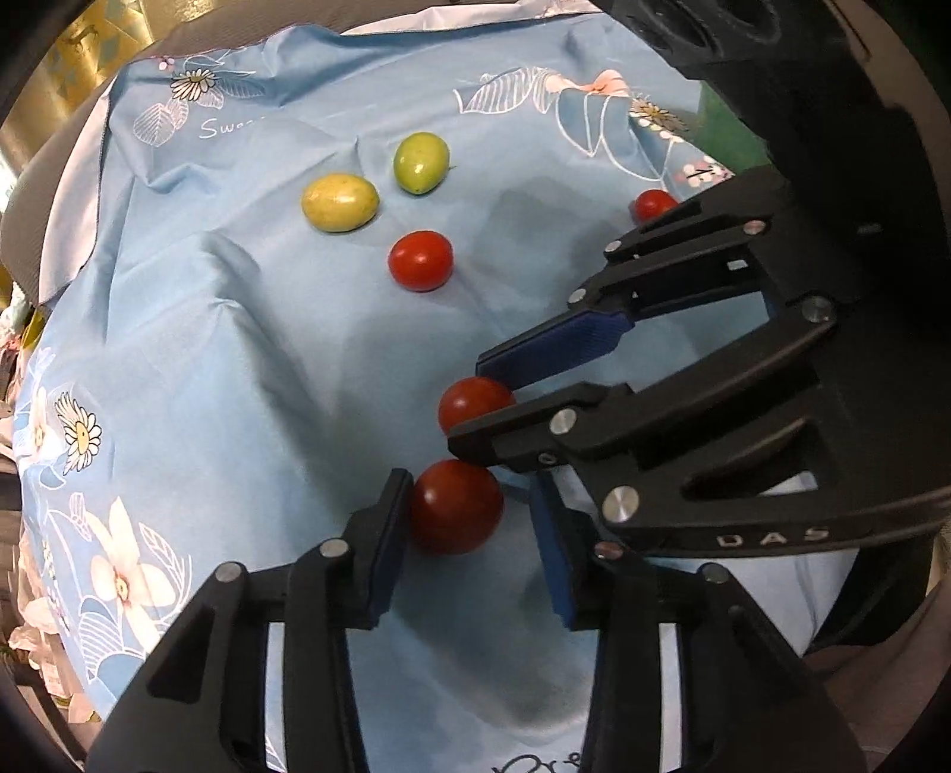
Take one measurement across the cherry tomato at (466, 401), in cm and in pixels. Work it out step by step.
Real size ≈ 2.5 cm
Opposite edges: (437, 415), (502, 384)
Size in the image = √((502 − 437)² + (415 − 384)²) = 72 px
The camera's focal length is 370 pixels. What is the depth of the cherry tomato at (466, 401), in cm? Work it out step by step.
Distance from the camera = focal length × real size ÷ size in the image = 370 × 2.5 ÷ 72 = 12.8 cm
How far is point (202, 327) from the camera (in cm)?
13.1
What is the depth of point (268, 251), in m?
0.182
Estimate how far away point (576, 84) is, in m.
0.255
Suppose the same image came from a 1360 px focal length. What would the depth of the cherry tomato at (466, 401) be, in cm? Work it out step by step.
Distance from the camera = focal length × real size ÷ size in the image = 1360 × 2.5 ÷ 72 = 47.2 cm
